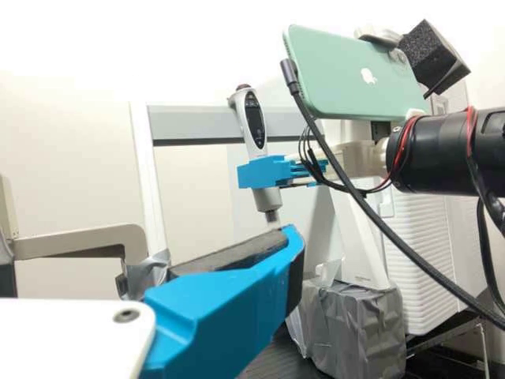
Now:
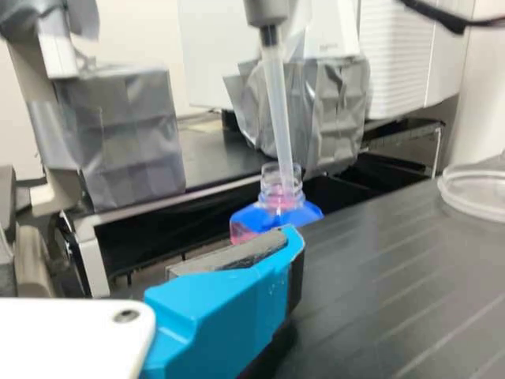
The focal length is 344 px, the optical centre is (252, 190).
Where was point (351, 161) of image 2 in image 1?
[399, 376]
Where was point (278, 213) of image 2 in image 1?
out of view
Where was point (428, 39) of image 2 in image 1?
[447, 257]
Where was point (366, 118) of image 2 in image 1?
[406, 333]
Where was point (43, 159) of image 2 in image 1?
out of view
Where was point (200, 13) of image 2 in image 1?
[251, 228]
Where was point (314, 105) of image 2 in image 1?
[358, 334]
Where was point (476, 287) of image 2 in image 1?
out of view
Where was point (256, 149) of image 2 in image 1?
[307, 358]
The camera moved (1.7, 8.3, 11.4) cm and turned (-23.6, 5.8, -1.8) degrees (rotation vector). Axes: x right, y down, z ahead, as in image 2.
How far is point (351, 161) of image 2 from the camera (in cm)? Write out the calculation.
In image 1: (399, 376)
Lens distortion: small
With the camera's turn undone = (399, 376) rotated by (23.6, -5.8, 1.8) degrees = (342, 219)
Disparity in y = 219 - 161 = 58 px
Pixels from centre = 219 - 190 = 29 px
Depth = (focal length * move down - pixels from centre * move ahead) / disparity = (344 * 8.3 - 29 * 11.4) / 58 = (2855.2 - 330.6) / 58 = 2524.6 / 58 = 43.5 cm
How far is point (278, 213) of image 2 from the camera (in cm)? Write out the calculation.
In image 1: out of view, so can't triangulate
Depth ~ 28.7 cm
